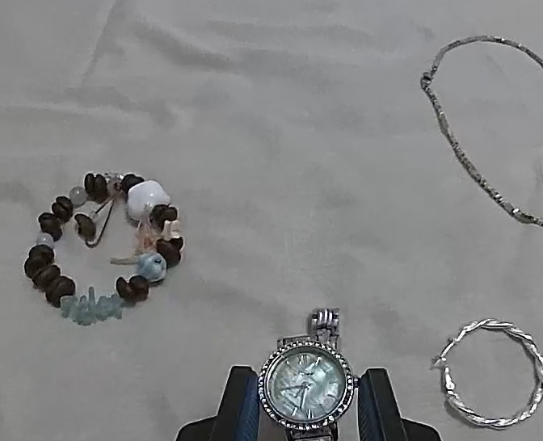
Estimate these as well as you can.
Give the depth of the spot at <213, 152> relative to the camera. 22.2 centimetres
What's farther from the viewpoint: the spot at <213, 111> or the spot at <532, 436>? the spot at <213, 111>
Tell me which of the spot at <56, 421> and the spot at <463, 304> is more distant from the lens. the spot at <463, 304>
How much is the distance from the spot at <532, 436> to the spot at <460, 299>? 5.7 centimetres
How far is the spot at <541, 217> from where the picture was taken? 19.6 centimetres
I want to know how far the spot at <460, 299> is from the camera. 17.2 centimetres
